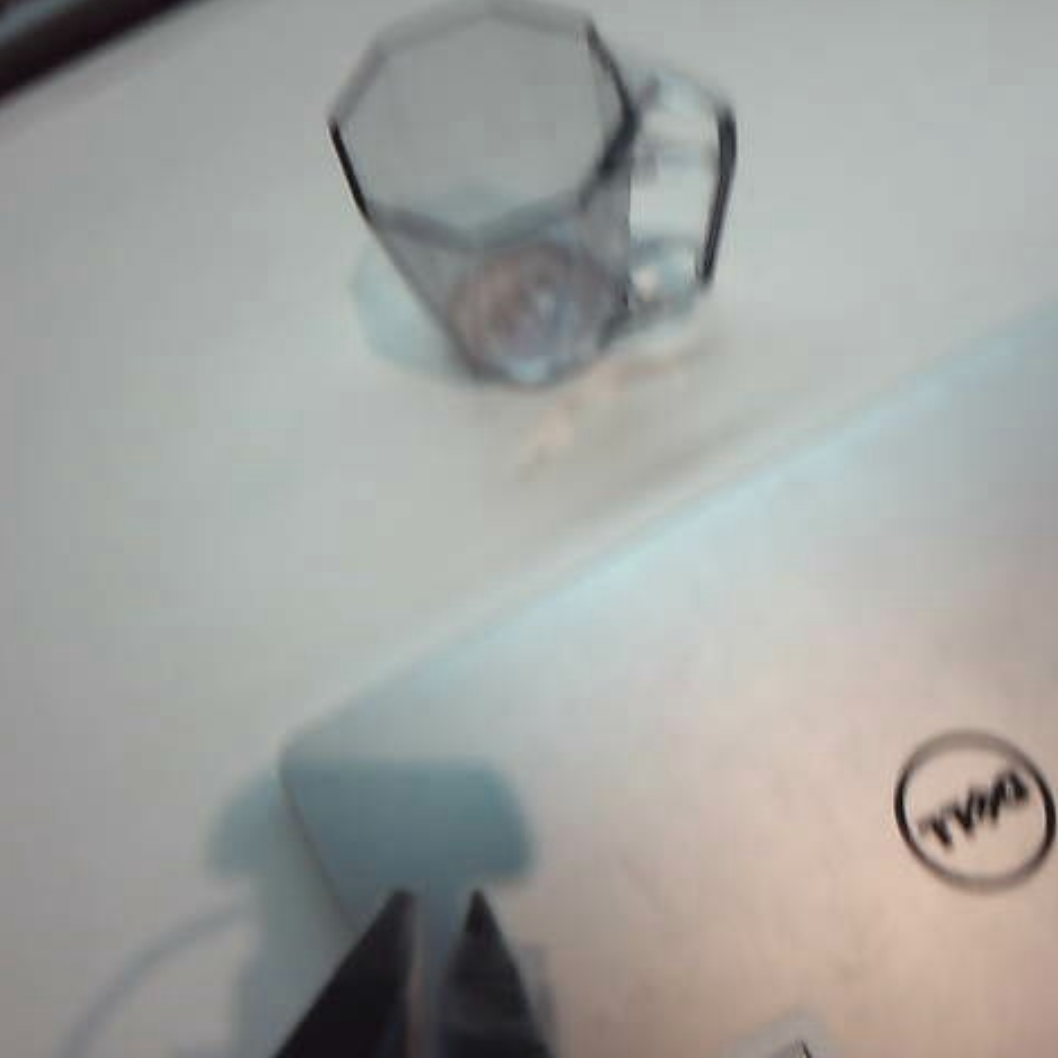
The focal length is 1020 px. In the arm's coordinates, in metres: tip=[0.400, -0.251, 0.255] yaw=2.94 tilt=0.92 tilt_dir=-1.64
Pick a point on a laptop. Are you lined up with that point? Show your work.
Laptop: at (858, 766)
Where the gripper would land, going straight down: (623, 950)
Gap right in the image: about 0.065 m
Gap up in the image: about 0.048 m
Image right, in the arm's axes = (cos(yaw), sin(yaw)) = (cos(2.94), sin(2.94)) = (-0.980, 0.200)
Image up, in the arm's axes = (-sin(yaw), cos(yaw)) = (-0.200, -0.980)
Move = gap right * image right + gap up * image up = 0.065 * (-0.980, 0.200) + 0.048 * (-0.200, -0.980) = (-0.073, -0.034) m
New position = tip + move = (0.400, -0.251) + (-0.073, -0.034) = (0.327, -0.285) m
Length of the move = sqrt((-0.073)^2 + (-0.034)^2) = 0.081 m
Lined up (within 0.02 m)? 0.081 >= 0.02, so no
